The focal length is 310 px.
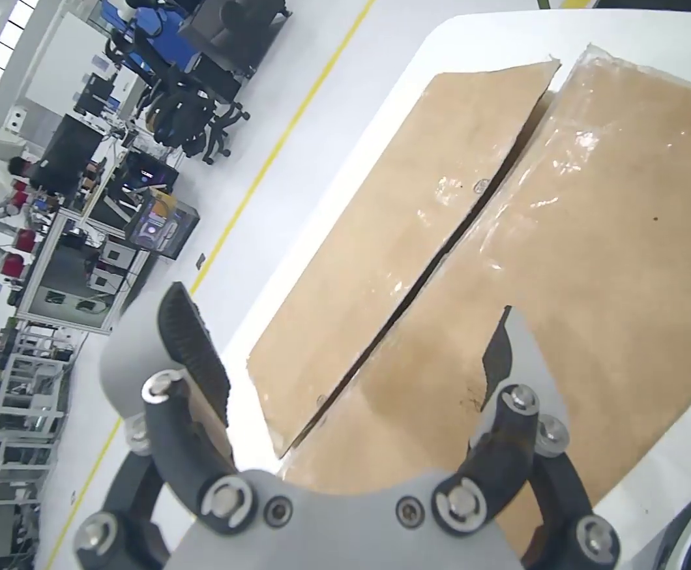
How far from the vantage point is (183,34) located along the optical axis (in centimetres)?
269.7

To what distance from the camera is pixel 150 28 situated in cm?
264.8

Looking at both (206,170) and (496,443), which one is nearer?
(496,443)

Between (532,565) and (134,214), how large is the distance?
3.192 metres

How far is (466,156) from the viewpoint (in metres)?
0.189

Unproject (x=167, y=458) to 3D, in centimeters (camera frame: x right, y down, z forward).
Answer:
(-4.0, 3.9, 6.7)

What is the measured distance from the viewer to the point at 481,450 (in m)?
0.070

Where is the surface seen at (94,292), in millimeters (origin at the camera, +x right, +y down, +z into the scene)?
(-2443, 71, 2960)

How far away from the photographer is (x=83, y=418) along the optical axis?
3.171 m

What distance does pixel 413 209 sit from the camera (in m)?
0.205

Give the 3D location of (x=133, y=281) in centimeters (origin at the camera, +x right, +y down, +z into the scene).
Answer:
(-206.2, -3.6, 298.5)

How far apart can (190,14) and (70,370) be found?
4566 millimetres

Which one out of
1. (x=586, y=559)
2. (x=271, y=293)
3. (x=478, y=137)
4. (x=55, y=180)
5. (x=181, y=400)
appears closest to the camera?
(x=586, y=559)

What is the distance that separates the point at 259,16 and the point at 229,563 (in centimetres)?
363.7

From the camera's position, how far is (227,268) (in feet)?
6.844

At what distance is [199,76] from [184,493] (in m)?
3.531

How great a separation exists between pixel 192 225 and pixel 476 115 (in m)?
2.827

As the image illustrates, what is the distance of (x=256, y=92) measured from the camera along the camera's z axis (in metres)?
2.700

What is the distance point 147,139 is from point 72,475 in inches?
146.26

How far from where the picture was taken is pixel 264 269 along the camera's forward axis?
180.0cm

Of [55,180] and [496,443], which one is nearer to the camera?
[496,443]

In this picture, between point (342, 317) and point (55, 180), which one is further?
point (55, 180)

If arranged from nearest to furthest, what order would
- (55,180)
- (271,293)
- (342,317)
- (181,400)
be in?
(181,400) < (342,317) < (271,293) < (55,180)
